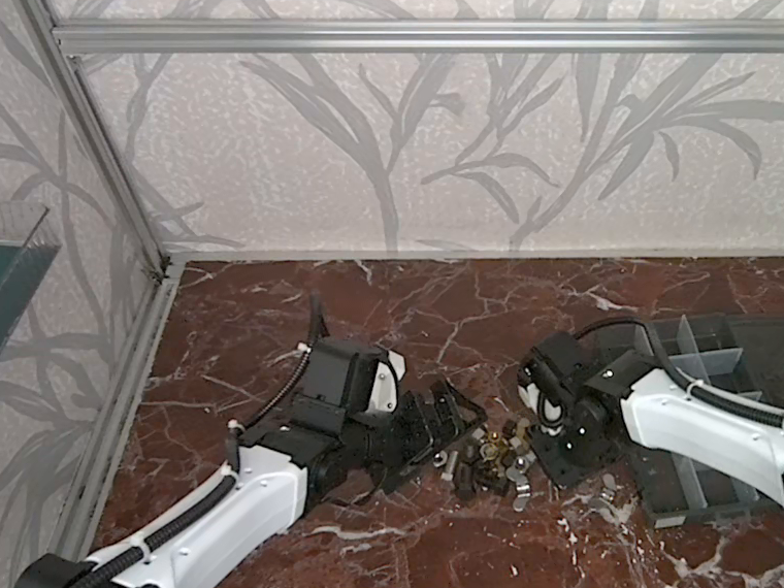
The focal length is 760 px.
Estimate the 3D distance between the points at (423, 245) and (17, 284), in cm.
65.4
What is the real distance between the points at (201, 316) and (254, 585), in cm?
45.2
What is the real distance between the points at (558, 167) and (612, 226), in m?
0.153
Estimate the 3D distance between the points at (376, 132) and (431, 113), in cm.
8.9
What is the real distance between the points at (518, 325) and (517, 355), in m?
0.058
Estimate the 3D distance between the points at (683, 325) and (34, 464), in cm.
88.3
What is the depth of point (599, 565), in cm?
91.4
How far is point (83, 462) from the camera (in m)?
1.056
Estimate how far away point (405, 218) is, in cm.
122.7
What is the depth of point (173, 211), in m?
1.205
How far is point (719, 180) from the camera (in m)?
1.181
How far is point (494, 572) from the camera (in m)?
0.908
